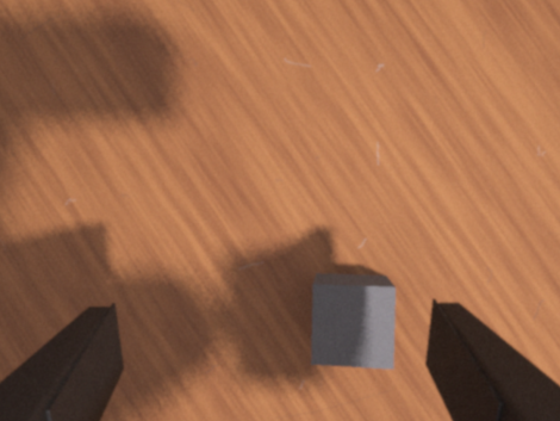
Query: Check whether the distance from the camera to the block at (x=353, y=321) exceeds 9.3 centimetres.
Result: yes
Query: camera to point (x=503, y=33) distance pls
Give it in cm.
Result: 17.2
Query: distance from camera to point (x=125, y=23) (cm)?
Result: 18.7
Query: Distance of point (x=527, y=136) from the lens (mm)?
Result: 171
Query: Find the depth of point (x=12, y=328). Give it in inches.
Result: 7.6
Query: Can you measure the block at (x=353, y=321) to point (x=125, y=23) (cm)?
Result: 14.0
